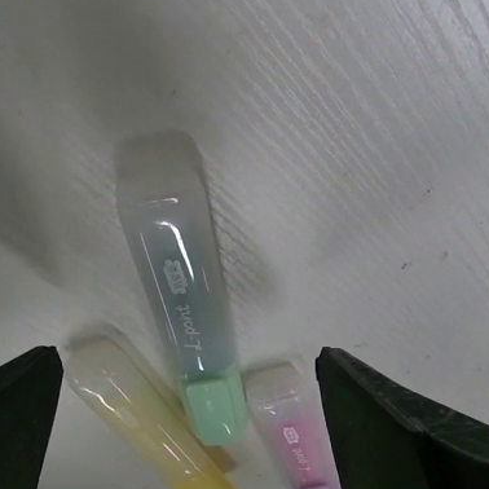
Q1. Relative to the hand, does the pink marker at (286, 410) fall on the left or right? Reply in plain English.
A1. Right, as far as I can tell.

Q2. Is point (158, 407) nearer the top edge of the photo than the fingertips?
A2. No.

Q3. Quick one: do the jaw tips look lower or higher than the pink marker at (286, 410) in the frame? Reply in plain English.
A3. In the frame, the jaw tips appear higher than the pink marker at (286, 410).

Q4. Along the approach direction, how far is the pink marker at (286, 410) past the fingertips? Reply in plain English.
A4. Around 7 millimeters forward.

